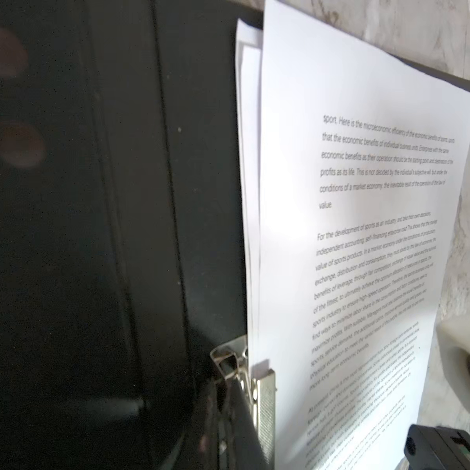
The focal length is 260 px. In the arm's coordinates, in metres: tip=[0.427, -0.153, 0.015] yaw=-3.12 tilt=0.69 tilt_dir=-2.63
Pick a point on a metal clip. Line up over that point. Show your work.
Metal clip: at (263, 391)
Going straight down, the gripper lands at: (215, 393)
Gap right in the image ≈ 0.024 m
Gap up in the image ≈ -0.008 m
Image right, in the arm's axes = (cos(yaw), sin(yaw)) = (cos(-3.12), sin(-3.12)) = (-1.000, -0.022)
Image up, in the arm's axes = (-sin(yaw), cos(yaw)) = (0.022, -1.000)
Move = gap right × image right + gap up × image up = 0.024 × (-1.000, -0.022) + (-0.008) × (0.022, -1.000) = (-0.024, 0.007) m
New position = tip + move = (0.427, -0.153) + (-0.024, 0.007) = (0.403, -0.146) m
Length of the move = √((-0.024)² + 0.007²) = 0.025 m
Lined up already (within 0.02 m)? 0.025 ≥ 0.02, so no
